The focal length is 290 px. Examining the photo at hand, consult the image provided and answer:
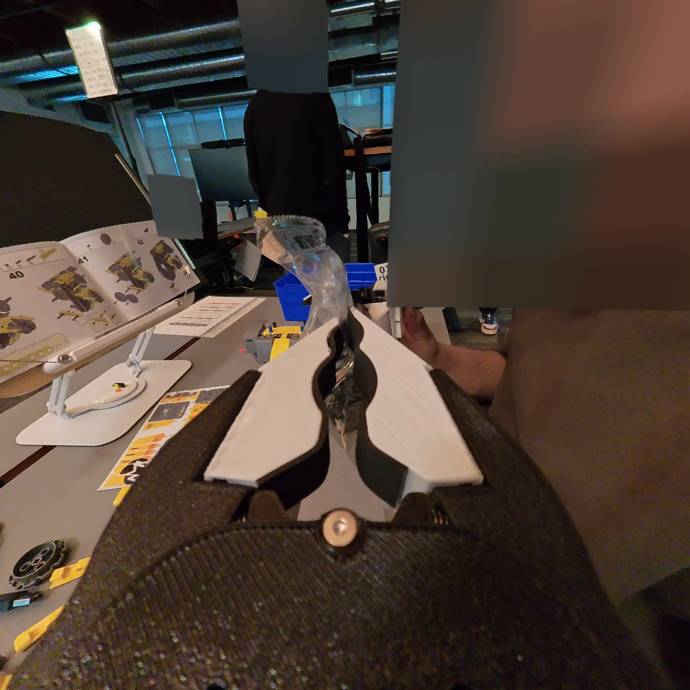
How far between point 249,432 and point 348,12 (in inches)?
204.94

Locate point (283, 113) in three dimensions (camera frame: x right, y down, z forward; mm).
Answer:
(-258, -961, 1203)

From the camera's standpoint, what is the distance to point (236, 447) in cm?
7.1

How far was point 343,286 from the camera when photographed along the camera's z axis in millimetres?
131

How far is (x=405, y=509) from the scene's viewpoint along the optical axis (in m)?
0.058

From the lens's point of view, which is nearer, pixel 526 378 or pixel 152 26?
pixel 526 378

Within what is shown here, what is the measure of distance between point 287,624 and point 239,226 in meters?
3.791

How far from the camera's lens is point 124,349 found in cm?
67.6

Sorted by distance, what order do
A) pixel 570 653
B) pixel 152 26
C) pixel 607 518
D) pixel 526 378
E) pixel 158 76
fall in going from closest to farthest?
pixel 570 653
pixel 607 518
pixel 526 378
pixel 152 26
pixel 158 76

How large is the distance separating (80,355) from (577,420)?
0.526 meters

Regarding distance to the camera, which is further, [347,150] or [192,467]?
[347,150]

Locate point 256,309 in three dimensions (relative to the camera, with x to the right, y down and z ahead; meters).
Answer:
(-0.263, -0.106, 0.862)

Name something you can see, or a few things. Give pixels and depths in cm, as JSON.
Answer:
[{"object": "sticker sheet", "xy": [168, 422], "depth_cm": 44.6}, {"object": "blue bin", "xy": [295, 295], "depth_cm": 71.5}, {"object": "grey table", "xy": [209, 358], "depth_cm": 61.7}, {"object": "open instruction booklet", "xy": [74, 291], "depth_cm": 37.6}]

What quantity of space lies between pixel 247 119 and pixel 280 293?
104.9 cm

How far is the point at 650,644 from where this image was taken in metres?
0.205

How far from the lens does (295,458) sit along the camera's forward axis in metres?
0.068

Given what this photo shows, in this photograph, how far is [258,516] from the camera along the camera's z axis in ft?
0.187

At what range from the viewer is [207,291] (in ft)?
7.953
